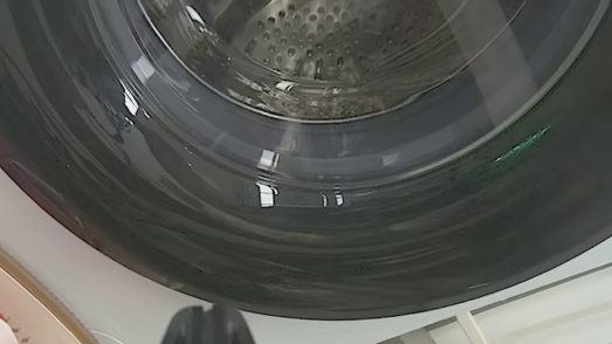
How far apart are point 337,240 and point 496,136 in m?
0.132

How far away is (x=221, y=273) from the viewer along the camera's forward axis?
0.426 m

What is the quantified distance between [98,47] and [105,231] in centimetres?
13.1

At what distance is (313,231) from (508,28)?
187 mm

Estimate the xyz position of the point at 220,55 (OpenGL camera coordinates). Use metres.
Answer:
(-0.060, 0.080, -0.407)

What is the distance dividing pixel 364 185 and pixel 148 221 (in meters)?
0.164

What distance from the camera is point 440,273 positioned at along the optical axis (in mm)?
421

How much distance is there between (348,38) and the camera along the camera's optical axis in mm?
410

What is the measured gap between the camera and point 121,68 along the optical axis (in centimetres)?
39.6

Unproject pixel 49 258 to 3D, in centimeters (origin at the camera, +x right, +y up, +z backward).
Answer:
(-22.0, -7.2, -46.1)

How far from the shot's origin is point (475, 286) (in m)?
0.412

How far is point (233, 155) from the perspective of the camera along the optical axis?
0.428m

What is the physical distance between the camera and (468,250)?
0.420 meters

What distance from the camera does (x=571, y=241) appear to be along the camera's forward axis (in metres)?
0.391

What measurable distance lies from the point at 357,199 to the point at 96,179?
19.5 cm

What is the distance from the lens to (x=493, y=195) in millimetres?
415

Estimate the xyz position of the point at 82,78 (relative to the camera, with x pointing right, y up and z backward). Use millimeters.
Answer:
(-153, 64, -385)

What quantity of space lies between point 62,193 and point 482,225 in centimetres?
30.3
